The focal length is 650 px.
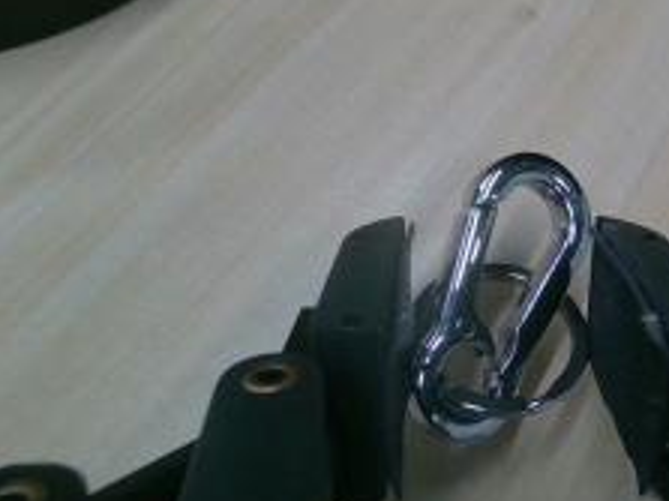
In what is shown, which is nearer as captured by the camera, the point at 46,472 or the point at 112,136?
the point at 46,472

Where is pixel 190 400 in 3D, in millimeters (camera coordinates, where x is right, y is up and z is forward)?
(-24, -26, 120)

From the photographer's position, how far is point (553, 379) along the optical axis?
0.316ft

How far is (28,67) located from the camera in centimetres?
15.6

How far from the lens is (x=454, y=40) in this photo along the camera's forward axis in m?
0.15

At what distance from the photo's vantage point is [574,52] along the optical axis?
0.485 feet

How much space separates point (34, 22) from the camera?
155 mm

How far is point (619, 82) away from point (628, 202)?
0.107ft

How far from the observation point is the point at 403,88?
0.15 m

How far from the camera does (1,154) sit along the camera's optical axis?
14.6 cm

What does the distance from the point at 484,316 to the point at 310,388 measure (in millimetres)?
43

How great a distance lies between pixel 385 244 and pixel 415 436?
0.03 m

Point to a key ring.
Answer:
(562, 367)

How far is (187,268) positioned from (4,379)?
0.117 ft

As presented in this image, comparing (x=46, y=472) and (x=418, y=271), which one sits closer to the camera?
(x=46, y=472)

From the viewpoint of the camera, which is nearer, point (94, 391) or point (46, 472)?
point (46, 472)

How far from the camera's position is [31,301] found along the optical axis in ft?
0.43

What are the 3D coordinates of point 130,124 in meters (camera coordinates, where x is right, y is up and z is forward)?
(-0.043, 0.027, 0.147)
